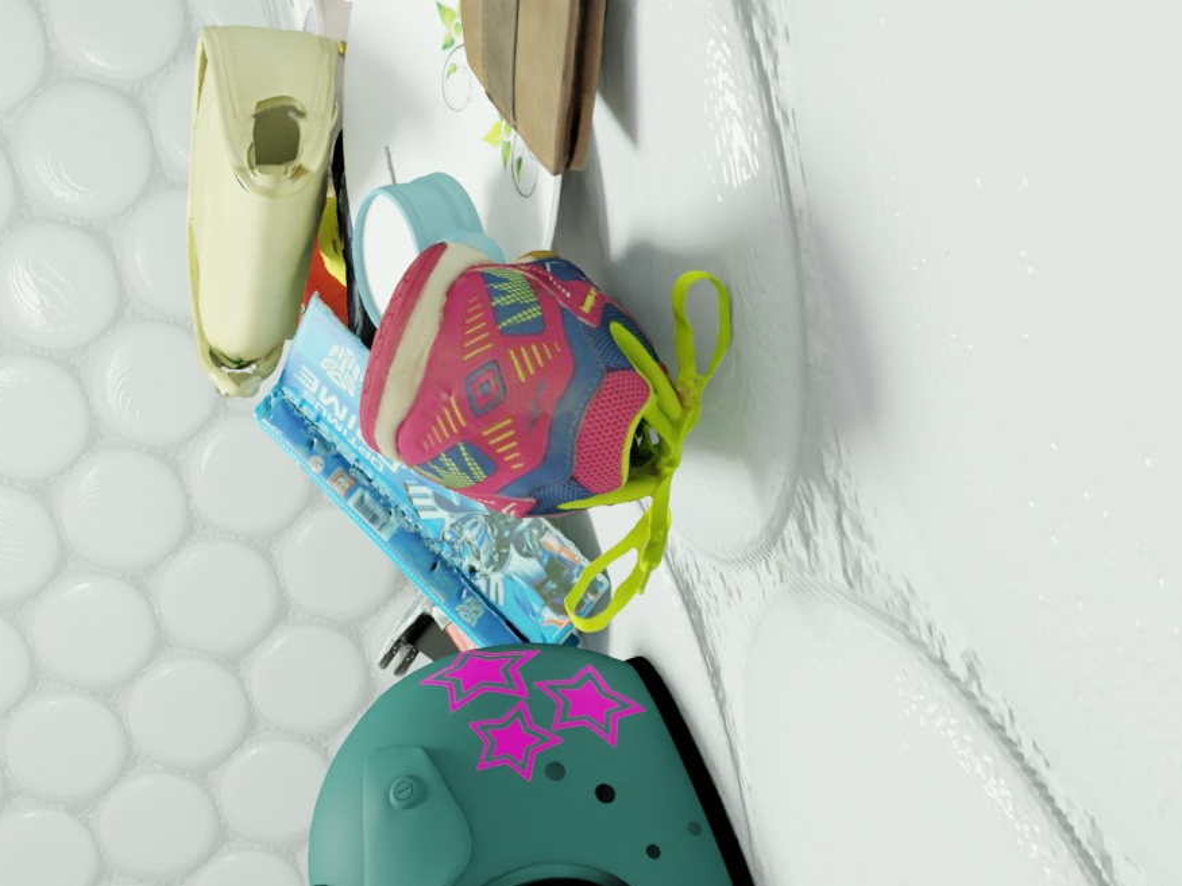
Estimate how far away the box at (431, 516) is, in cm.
75.1
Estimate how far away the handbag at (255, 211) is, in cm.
74.4
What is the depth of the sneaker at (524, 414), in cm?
43.2
